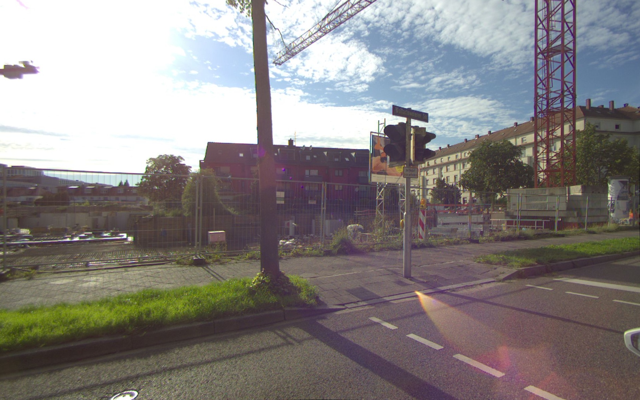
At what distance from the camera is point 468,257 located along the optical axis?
891 centimetres

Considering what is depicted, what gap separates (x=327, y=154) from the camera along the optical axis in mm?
65839

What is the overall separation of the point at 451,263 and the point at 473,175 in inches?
1664

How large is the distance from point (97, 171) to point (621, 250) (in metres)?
15.3

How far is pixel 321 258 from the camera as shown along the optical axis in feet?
27.2

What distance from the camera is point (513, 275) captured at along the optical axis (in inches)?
298

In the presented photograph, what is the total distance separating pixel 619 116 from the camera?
5776 cm

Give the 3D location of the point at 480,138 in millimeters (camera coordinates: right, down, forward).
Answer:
(21751, -8464, 45309)

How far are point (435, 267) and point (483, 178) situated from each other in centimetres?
4140

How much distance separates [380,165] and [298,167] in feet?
166

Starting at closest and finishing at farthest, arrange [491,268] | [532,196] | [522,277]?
[522,277] < [491,268] < [532,196]

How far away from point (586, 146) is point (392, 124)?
120 ft

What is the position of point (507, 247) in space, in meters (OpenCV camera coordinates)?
(6.11, 1.42, 10.86)

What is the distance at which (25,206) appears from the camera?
2668 inches

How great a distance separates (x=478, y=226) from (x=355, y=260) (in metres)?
13.4

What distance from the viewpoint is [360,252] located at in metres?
9.47

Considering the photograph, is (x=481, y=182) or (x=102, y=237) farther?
(x=481, y=182)

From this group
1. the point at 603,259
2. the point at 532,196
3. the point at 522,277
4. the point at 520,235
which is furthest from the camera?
the point at 532,196

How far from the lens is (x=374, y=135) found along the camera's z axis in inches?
548

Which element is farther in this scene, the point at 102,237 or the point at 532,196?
the point at 102,237

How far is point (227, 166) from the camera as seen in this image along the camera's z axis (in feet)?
197

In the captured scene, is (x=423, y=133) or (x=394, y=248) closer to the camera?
(x=423, y=133)

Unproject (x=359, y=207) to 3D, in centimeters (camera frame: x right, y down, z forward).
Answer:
(621, 73, 5431)
